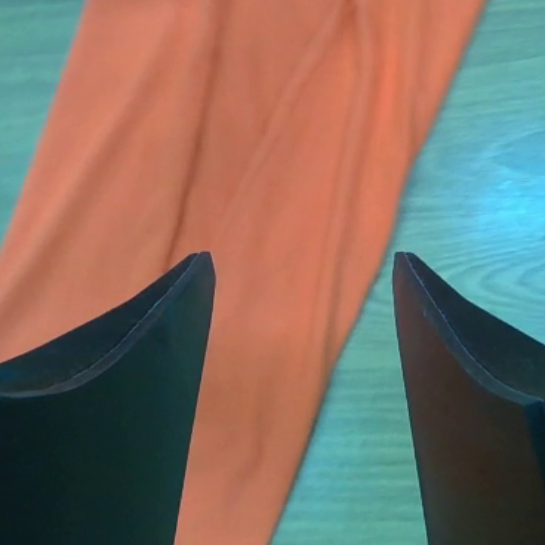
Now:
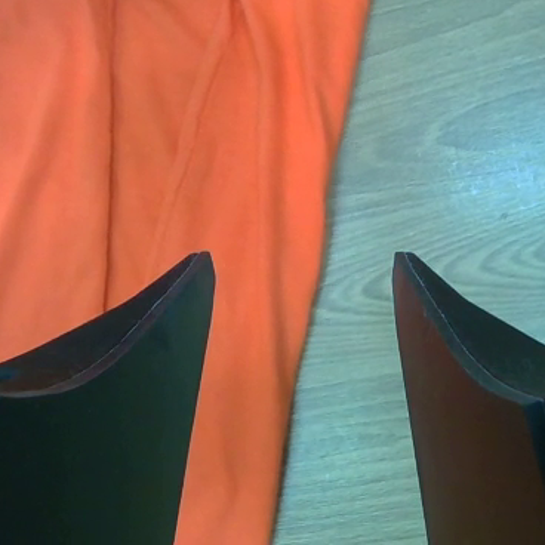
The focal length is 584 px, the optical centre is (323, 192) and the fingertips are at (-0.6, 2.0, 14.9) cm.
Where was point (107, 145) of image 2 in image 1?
[198, 115]
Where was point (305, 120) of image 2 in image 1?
[394, 124]
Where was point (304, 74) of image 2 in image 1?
[401, 82]
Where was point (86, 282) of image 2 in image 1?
[154, 237]
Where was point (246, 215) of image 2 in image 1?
[320, 203]
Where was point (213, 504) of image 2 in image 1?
[238, 463]
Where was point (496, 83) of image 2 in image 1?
out of view
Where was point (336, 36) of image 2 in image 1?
[436, 53]
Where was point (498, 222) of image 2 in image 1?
[539, 243]
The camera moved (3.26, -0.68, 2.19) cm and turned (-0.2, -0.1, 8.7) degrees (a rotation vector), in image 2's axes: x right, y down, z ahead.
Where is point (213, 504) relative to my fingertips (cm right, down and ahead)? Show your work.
Same point in image 1: (238, 463)
Lens distortion: small
Without the rotation = (238, 463) rotated by (0.2, 0.1, -8.7) degrees = (281, 470)
Disparity in x = 281 - 213 = 68 px
Pixels from centre = 281 - 323 = -42 px
Depth = (focal length * move right - pixels from centre * move ahead) / disparity = (584 * 3.26 - (-42) * 2.19) / 68 = (1903.84 - (-91.98)) / 68 = 1995.82 / 68 = 29.4 cm
Right of the camera: about -5.6 cm
Down from the camera: about 15.9 cm
Offset = (right, down, depth) - fingertips = (-5.6, 15.9, 29.4) - (-0.6, 2.0, 14.9) = (-5.0, 13.9, 14.5) cm
Is that point where the fingertips would close? no
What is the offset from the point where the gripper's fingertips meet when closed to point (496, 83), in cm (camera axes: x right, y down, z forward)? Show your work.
Same point in image 1: out of view, so can't triangulate
Depth by eye: about 30.2 cm
Right of the camera = (x - centre x) * depth / focal length = (496 - 323) * 30.2 / 584 = 8.9 cm
Down from the camera = (y - centre y) * depth / focal length = (83 - 192) * 30.2 / 584 = -5.6 cm
Offset = (right, down, depth) - fingertips = (8.9, -5.6, 30.2) - (-0.6, 2.0, 14.9) = (9.5, -7.6, 15.3) cm
Is that point where the fingertips would close? no
